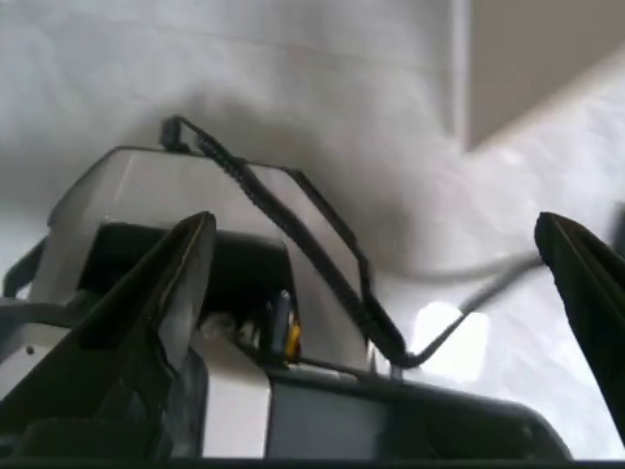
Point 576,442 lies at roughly 72.9 centimetres from the camera.
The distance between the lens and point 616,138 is 66.5 centimetres.
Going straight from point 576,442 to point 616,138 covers 54.0 centimetres.
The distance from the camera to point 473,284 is 73.4 centimetres.
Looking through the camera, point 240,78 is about 78.9 centimetres away.
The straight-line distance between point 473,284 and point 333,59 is 46.7 centimetres.
